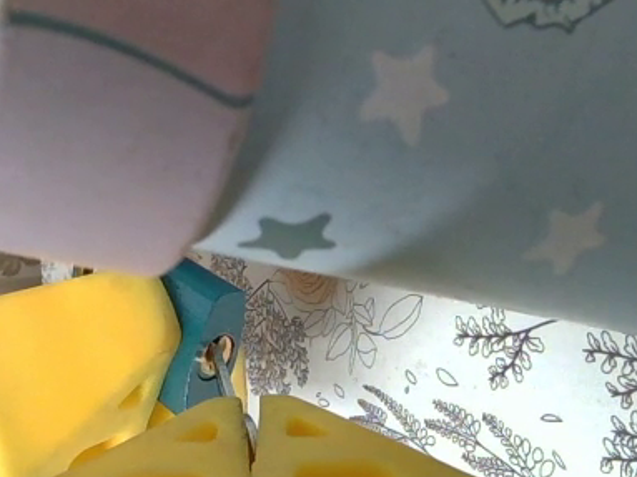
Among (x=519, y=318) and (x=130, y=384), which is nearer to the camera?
(x=130, y=384)

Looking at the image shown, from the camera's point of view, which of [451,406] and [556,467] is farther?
[451,406]

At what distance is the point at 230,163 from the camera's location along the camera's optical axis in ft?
0.183

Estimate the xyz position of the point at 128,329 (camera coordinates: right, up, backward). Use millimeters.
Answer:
(-31, -15, -105)

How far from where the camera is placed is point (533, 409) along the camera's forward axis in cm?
14.6

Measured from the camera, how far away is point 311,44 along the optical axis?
2.09 inches

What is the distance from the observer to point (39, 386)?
0.102m

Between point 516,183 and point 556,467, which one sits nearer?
point 516,183

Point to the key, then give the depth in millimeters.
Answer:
(223, 369), 114 millimeters

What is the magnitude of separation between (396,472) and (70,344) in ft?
0.192

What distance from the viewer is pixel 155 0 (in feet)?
0.155

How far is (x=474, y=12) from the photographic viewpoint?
0.056 m

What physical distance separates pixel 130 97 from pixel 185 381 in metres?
0.068

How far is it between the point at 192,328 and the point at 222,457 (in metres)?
0.034

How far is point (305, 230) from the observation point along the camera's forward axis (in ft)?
0.209

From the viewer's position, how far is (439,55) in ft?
0.185

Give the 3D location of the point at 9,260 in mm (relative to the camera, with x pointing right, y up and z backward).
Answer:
(-349, -26, -704)

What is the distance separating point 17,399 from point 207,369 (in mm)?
31
